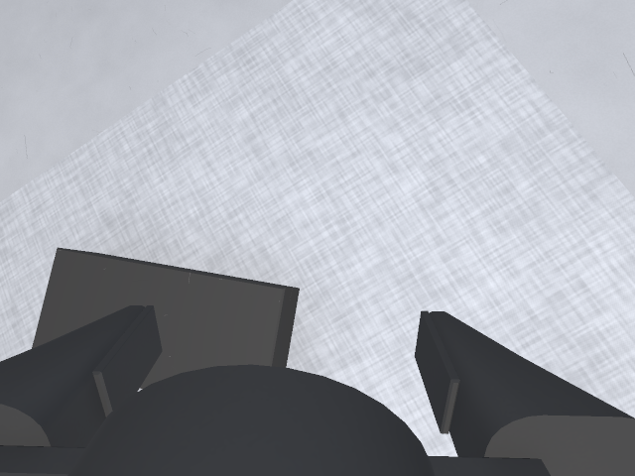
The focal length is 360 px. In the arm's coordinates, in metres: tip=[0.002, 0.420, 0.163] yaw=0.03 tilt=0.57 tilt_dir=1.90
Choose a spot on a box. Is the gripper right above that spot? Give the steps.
Box: pixel (183, 307)
Going straight down, the gripper lands at: (325, 316)
Offset right in the image ≈ -0.060 m
Offset up in the image ≈ 0.004 m
Image right, in the arm's axes = (cos(yaw), sin(yaw)) = (cos(0.03), sin(0.03)) = (1.000, 0.030)
Image up, in the arm's axes = (-sin(yaw), cos(yaw)) = (-0.030, 1.000)
Move = offset right * image right + offset up * image up = -0.060 * (1.000, 0.030) + 0.004 * (-0.030, 1.000) = (-0.060, 0.002) m
New position = tip + move = (0.002, 0.420) + (-0.060, 0.002) = (-0.058, 0.422) m
Distance to move = sqrt((-0.060)^2 + 0.002^2) = 0.060 m
Lined up (within 0.02 m)? 0.060 >= 0.02, so no
